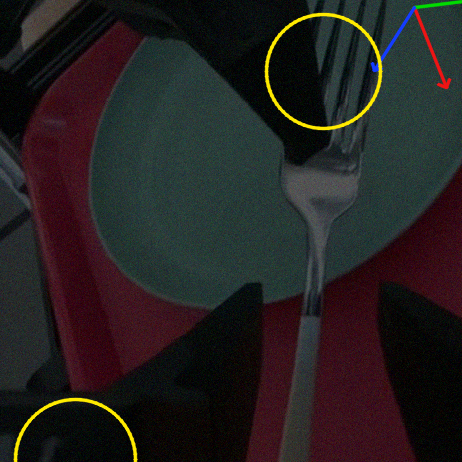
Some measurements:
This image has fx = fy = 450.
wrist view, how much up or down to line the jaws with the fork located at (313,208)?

1.2 centimeters up

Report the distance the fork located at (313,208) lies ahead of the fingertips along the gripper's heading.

3.2 centimeters

